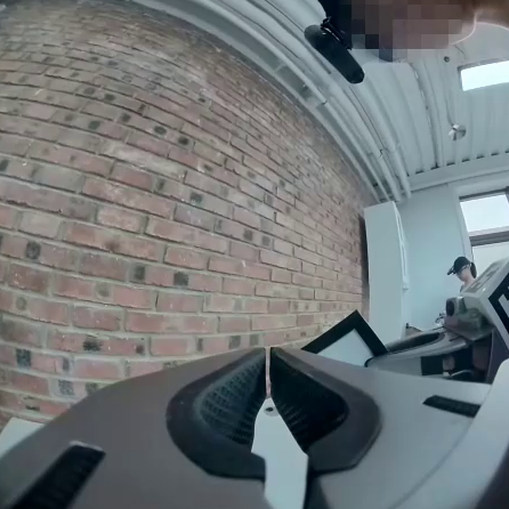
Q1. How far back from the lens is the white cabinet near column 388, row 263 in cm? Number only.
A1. 119.0

